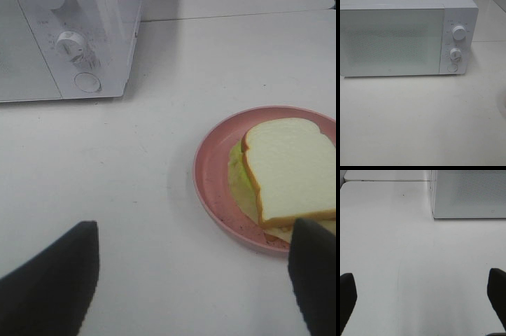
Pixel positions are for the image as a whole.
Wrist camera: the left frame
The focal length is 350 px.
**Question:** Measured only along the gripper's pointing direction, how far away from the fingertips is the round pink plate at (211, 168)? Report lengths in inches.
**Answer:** 12

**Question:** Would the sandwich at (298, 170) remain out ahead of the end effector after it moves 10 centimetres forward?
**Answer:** yep

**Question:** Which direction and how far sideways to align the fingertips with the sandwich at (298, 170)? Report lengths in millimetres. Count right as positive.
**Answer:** 118

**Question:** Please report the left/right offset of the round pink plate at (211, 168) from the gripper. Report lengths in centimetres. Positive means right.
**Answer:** 3

